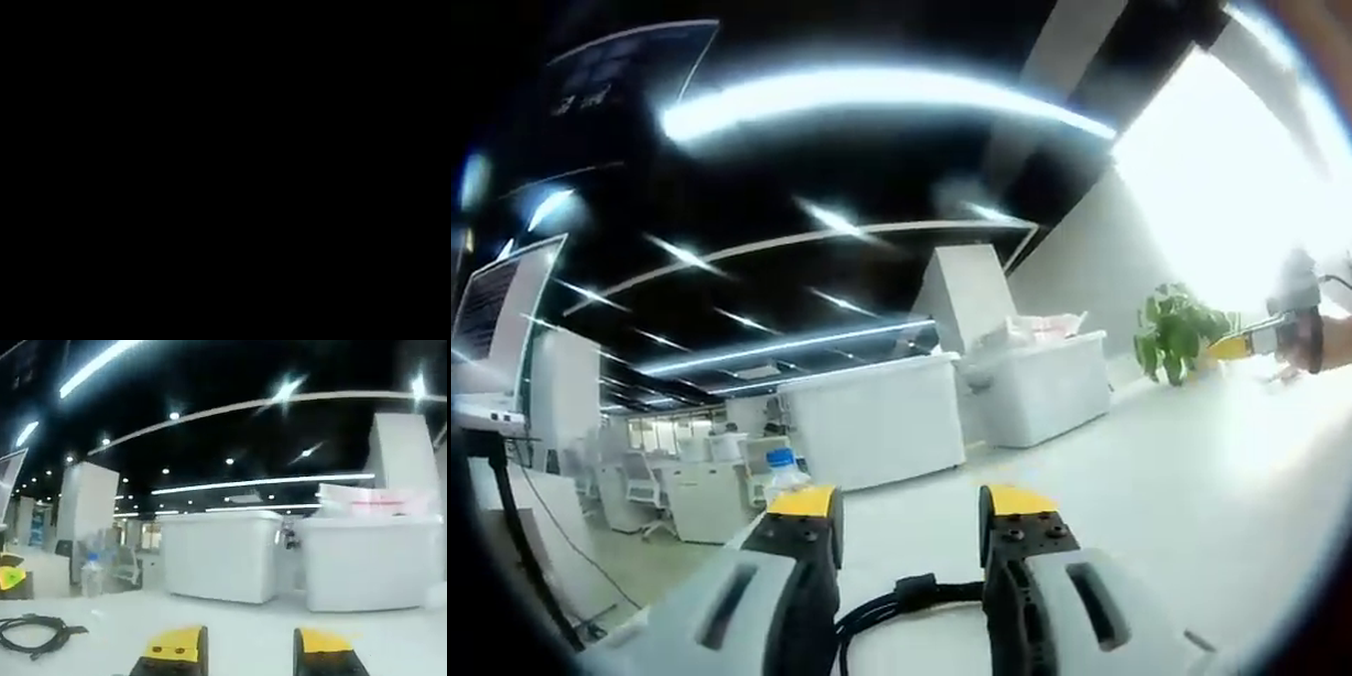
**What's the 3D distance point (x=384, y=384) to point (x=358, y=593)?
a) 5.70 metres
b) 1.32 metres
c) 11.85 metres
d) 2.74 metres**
d) 2.74 metres

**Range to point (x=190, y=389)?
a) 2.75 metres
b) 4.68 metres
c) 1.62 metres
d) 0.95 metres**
a) 2.75 metres

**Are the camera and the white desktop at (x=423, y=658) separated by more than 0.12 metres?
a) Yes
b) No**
a) Yes

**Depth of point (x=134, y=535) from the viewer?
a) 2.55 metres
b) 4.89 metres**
b) 4.89 metres

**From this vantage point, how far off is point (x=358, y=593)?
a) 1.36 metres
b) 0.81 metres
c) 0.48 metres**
c) 0.48 metres

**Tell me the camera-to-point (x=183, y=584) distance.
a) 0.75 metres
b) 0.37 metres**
a) 0.75 metres

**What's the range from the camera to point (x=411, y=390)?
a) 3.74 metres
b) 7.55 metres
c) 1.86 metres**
c) 1.86 metres

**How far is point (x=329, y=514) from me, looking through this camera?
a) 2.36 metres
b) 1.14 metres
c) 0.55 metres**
c) 0.55 metres

